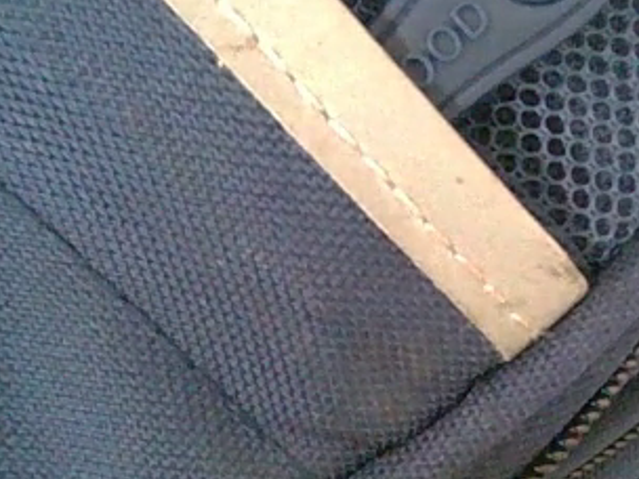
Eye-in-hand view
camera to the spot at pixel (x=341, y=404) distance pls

Roughly 7.3 centimetres from the viewpoint.

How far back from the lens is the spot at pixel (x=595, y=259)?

About 7.2 centimetres from the camera.

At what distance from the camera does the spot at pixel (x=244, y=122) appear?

The spot at pixel (x=244, y=122) sits about 6.5 centimetres away.

